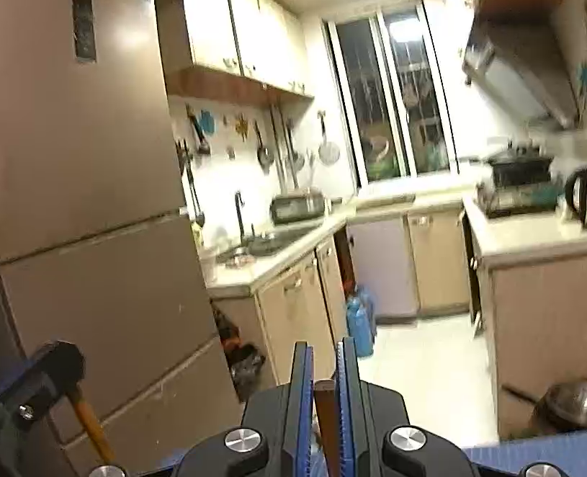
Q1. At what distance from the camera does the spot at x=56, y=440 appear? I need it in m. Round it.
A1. Roughly 0.7 metres.

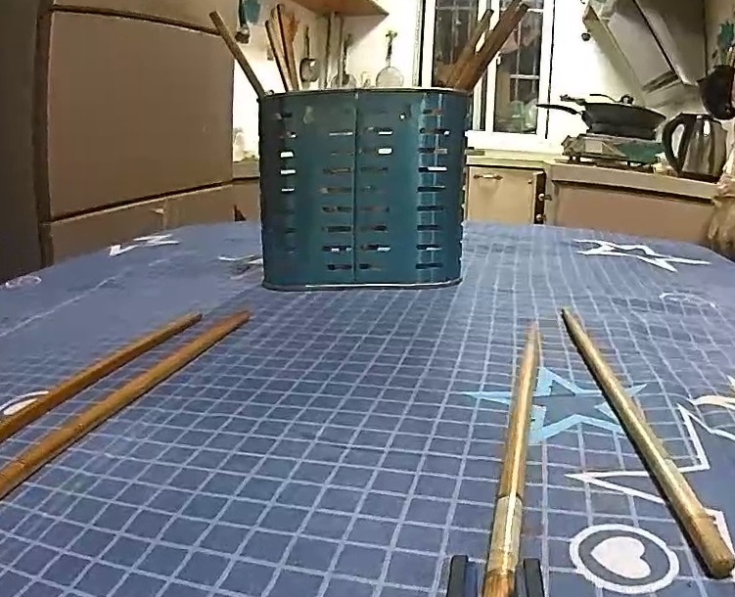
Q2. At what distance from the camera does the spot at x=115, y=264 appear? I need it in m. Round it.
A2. Roughly 0.6 metres.

